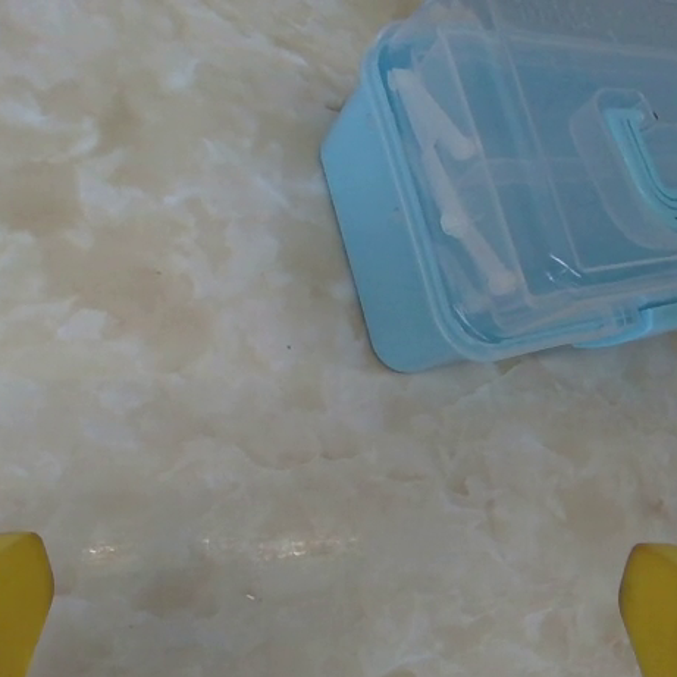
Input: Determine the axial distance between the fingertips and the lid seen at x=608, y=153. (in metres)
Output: I'd say 0.177 m.
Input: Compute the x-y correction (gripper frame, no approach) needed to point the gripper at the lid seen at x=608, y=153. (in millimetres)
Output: It's 110 mm right and 44 mm up.
